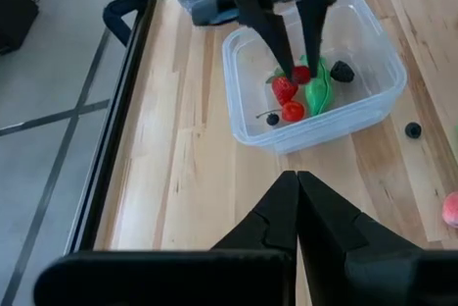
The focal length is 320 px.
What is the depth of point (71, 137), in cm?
203.2
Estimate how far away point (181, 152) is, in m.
0.397
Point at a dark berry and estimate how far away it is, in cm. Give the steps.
Location: (343, 72)
Endpoints: (332, 66), (353, 80)
Span in pixels = √((353 − 332)² + (80 − 66)²) = 25 px
Physical span ≈ 2.8 cm
Distance from the camera = focal length × physical span / span in pixels = 320 × 2.8 / 25 = 35.8 cm
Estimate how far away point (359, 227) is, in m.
0.067
